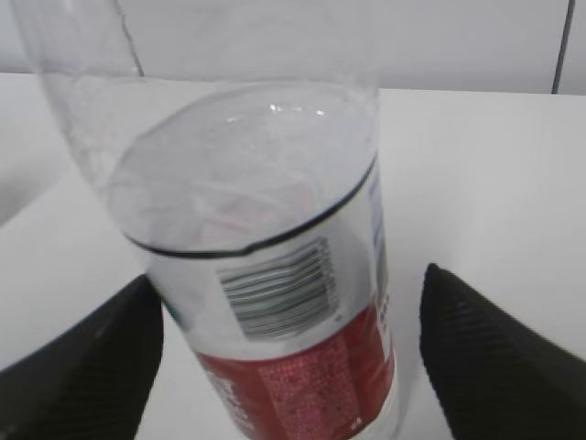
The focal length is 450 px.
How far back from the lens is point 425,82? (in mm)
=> Approximately 380 millimeters.
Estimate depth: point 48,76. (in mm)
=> That's 578 millimeters.
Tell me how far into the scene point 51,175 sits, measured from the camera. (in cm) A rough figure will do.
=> Approximately 38 centimeters.
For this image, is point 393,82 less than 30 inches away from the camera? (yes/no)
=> yes
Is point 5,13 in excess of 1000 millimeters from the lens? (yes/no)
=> no
